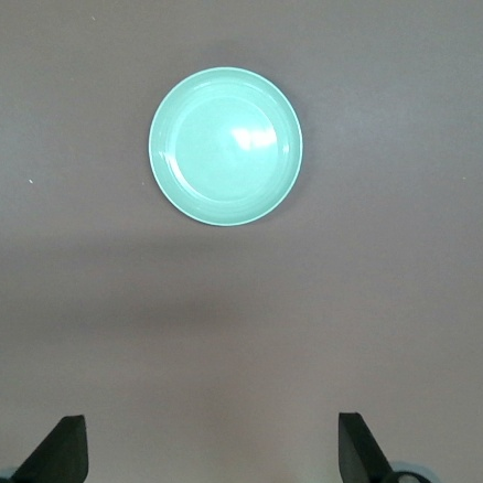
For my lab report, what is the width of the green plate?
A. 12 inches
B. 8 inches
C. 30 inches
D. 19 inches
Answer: B
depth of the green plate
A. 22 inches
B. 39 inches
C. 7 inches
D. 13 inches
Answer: A
